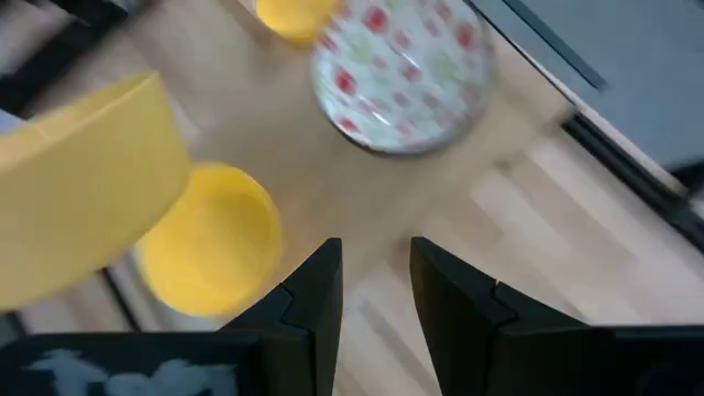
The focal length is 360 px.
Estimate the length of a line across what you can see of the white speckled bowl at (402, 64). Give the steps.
Real size ~ 11.9 cm
Edge pixels: (312, 77), (491, 77)
Size in pixels = 491 - 312 = 179 px
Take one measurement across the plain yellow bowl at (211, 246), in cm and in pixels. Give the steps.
Real size ~ 11.0 cm
Edge pixels: (171, 306), (261, 187)
Size in pixels = sqrt((261 - 171)**2 + (306 - 187)**2) = 149 px
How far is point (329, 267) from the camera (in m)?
0.085
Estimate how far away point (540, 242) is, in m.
0.418
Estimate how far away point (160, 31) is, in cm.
55.7
